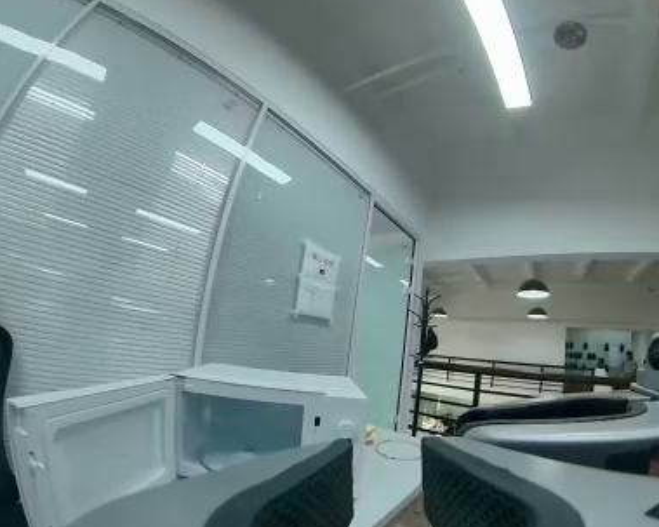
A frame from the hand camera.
Depth-wise, of the spot at (x=190, y=261) and the spot at (x=383, y=300), the nearer is the spot at (x=190, y=261).
From the spot at (x=461, y=93) to the spot at (x=190, y=261) it is 2.57 m.
In camera coordinates, the spot at (x=381, y=400) has a depth of 2.13 m.
The estimated depth of the spot at (x=527, y=188) from the camera is 2.17 m.
The distance separating the spot at (x=381, y=400) and the spot at (x=527, y=188) is roughly 2.56 m.
From where the picture was taken, the spot at (x=270, y=327) is about 1.40 m away.
Between the spot at (x=200, y=300) and the spot at (x=461, y=93), the one that comes first in depth is the spot at (x=200, y=300).
